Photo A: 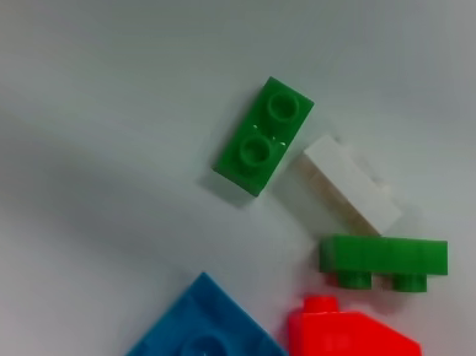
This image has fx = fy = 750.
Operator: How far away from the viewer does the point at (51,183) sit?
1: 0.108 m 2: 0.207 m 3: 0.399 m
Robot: 2
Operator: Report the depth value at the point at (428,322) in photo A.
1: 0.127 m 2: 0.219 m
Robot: 2
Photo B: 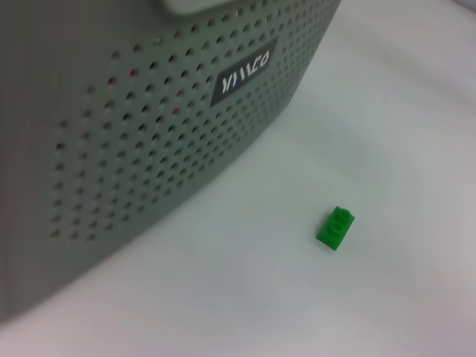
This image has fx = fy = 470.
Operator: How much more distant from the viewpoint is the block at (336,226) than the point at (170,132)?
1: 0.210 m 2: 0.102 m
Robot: 2
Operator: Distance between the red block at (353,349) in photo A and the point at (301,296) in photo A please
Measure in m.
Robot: 0.021 m.
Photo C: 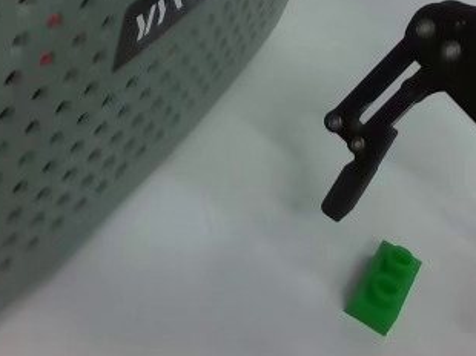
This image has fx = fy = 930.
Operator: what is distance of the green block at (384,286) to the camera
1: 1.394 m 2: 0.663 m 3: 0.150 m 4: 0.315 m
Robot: 4
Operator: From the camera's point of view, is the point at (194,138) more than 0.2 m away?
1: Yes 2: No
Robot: 1
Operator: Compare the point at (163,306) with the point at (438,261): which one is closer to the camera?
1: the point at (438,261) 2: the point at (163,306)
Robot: 2
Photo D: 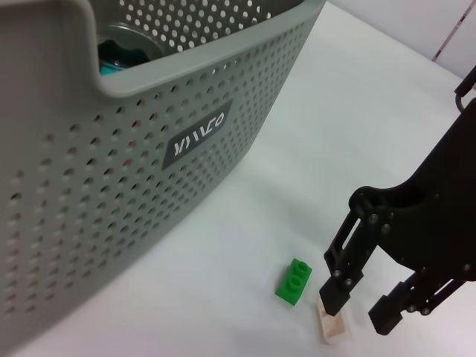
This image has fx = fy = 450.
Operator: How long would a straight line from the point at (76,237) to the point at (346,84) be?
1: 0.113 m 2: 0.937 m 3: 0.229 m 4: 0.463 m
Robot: 4
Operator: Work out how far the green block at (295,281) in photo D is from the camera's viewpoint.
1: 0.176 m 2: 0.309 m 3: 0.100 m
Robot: 2
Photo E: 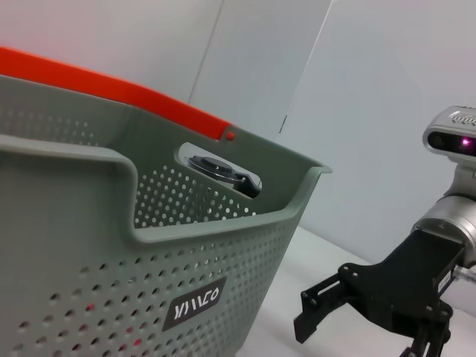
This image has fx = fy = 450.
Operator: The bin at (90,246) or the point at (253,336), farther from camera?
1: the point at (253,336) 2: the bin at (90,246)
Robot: 1
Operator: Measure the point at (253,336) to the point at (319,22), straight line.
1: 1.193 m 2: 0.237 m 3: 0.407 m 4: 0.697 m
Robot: 4
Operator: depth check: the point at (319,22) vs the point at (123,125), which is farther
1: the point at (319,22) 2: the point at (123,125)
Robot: 1
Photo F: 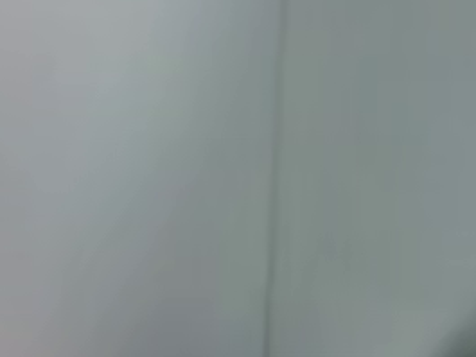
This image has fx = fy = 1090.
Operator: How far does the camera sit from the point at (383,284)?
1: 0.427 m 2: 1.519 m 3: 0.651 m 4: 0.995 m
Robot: 3
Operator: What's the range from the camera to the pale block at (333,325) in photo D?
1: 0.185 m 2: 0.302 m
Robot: 2
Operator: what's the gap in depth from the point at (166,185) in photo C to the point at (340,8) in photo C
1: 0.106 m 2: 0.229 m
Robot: 1
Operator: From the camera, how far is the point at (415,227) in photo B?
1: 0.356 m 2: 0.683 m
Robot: 1
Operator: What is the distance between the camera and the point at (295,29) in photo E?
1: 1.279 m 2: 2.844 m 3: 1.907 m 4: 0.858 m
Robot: 4
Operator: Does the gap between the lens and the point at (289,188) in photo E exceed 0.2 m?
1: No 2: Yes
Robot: 2
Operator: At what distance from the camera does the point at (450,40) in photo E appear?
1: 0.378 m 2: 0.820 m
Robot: 2
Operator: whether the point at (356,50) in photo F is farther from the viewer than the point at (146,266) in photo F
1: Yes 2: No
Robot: 1
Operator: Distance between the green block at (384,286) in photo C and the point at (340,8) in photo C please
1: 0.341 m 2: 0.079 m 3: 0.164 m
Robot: 3
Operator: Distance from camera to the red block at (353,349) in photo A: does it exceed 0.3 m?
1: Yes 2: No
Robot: 2
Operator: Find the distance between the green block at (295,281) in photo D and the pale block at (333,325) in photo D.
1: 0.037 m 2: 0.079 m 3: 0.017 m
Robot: 1
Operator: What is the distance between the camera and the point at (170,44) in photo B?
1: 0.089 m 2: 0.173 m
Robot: 2
